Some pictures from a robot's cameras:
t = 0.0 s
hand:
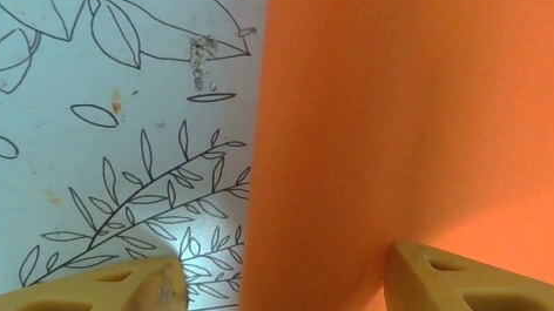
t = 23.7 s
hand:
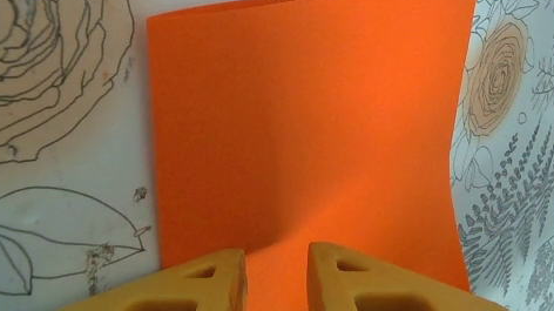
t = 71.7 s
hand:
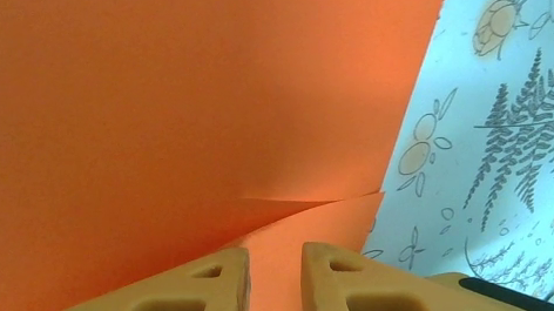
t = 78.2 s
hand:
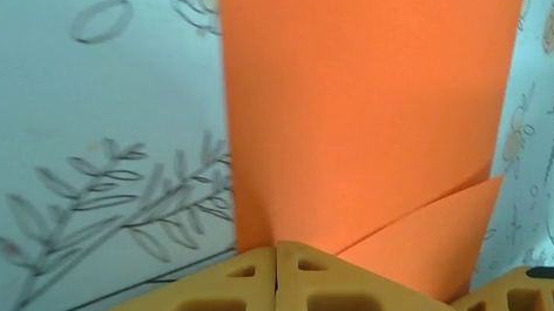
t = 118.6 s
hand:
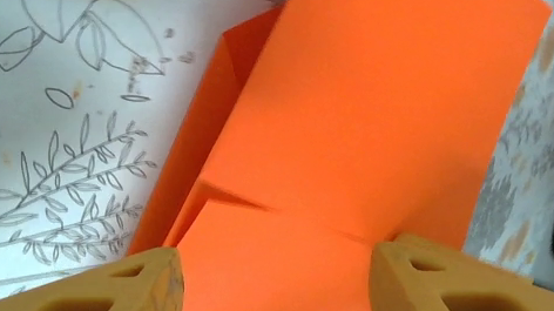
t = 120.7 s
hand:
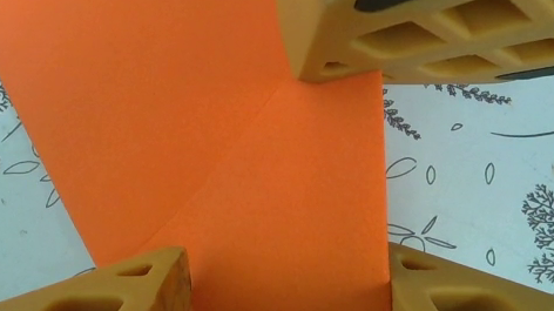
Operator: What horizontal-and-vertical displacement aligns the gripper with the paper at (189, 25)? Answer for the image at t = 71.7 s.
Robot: Jog 1.4 cm left and 5.0 cm up.
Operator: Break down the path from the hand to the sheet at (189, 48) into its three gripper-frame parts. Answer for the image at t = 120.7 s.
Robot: About 2.1 cm left, 3.4 cm up and 3.7 cm forward.
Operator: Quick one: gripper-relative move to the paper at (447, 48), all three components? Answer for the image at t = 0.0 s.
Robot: Estimate: 3.0 cm right, 4.4 cm up and 0.9 cm forward.
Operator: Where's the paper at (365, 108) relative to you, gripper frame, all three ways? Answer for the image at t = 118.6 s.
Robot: You'd move 2.6 cm right, 1.2 cm up and 4.8 cm forward.
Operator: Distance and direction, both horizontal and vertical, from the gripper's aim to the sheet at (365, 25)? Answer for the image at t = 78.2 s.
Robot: Roughly 1.9 cm right and 4.3 cm up.
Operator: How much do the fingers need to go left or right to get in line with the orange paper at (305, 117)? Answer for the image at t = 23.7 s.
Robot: Something like 0.6 cm right.
